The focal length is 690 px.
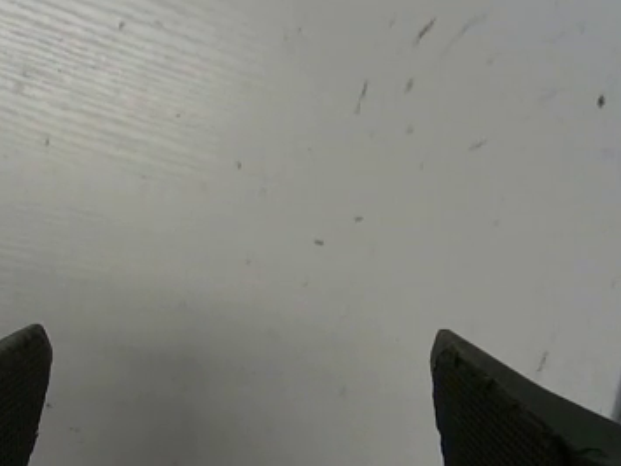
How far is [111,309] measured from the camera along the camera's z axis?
29.2 centimetres

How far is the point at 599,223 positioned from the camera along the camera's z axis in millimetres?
364

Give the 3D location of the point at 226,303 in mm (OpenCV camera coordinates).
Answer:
(-38, 32, 308)

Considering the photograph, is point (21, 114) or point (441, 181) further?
point (441, 181)

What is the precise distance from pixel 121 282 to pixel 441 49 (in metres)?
0.182

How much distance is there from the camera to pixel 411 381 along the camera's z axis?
339 millimetres

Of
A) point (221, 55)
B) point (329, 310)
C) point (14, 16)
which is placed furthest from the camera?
point (329, 310)

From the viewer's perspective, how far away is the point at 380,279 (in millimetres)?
330

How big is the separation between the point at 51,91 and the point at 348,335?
6.75 inches

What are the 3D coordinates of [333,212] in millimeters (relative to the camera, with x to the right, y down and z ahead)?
(10, -9, 320)

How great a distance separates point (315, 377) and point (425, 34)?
168 millimetres

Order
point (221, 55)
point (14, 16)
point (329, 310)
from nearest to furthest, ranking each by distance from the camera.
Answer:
point (14, 16), point (221, 55), point (329, 310)

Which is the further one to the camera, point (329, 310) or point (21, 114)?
point (329, 310)

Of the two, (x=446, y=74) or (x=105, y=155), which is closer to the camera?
(x=105, y=155)

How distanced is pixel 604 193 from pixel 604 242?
0.025m

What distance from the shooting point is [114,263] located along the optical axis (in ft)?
0.956

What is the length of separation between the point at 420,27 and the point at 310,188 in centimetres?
9.1

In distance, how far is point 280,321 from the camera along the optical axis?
1.038ft

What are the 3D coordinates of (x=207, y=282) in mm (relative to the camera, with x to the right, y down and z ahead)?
(-46, 22, 304)

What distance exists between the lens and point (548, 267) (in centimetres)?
35.7

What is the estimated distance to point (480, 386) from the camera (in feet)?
0.384

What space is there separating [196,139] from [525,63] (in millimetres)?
165

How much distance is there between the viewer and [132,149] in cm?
29.0
